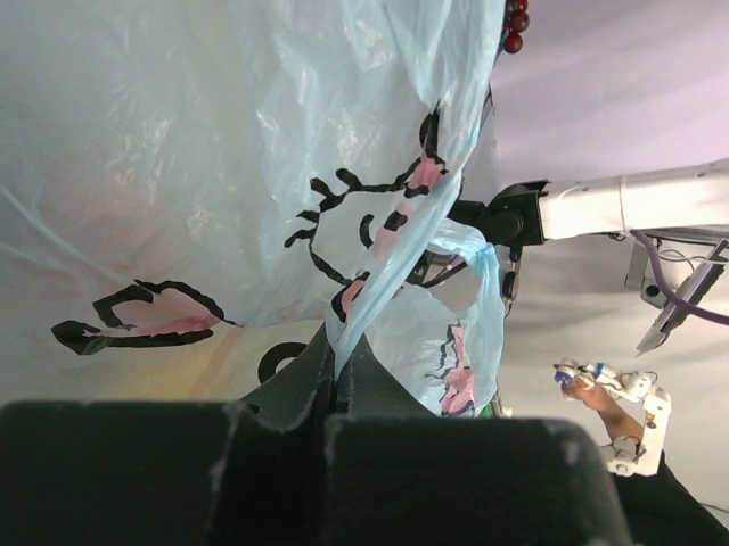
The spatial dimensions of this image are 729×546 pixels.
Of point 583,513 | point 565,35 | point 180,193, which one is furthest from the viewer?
point 565,35

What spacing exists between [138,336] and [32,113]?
130 millimetres

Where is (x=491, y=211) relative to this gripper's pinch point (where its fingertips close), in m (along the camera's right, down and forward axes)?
(0.159, -0.095, 0.381)

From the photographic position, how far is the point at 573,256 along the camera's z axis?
3.653 feet

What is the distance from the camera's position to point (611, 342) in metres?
1.298

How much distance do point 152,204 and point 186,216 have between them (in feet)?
0.074

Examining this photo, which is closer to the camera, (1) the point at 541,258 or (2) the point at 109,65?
(2) the point at 109,65

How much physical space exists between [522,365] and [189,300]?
4.971 ft

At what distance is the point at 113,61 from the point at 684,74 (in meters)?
0.694

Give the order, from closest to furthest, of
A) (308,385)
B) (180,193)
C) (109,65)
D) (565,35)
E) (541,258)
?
1. (308,385)
2. (109,65)
3. (180,193)
4. (565,35)
5. (541,258)

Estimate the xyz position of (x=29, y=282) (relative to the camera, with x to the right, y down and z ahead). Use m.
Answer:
(-0.170, 0.003, 0.224)

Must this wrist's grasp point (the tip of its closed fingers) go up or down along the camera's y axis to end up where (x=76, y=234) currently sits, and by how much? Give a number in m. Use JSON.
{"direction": "up", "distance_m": 0.040}

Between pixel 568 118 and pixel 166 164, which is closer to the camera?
pixel 166 164

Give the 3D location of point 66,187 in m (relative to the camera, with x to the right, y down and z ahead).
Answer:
(-0.155, -0.047, 0.231)

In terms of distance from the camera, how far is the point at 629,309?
1.174 metres

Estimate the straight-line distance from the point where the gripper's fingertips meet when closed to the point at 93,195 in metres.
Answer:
0.180

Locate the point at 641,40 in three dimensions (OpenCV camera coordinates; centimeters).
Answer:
(37.1, -31.4, 58.6)

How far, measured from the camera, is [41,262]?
227 millimetres

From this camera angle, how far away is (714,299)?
1.044 metres

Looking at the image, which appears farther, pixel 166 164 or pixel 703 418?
pixel 703 418

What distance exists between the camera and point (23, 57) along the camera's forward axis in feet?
0.636

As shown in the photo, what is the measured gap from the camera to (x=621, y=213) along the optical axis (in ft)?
1.527

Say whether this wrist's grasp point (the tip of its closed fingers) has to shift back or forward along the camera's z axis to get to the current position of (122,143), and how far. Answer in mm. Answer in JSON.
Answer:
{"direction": "forward", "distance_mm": 101}

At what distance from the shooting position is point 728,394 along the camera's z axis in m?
1.308

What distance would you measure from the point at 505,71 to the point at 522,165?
0.192 metres

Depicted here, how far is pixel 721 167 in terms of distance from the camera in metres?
0.415

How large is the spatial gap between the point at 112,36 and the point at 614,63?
64.9cm
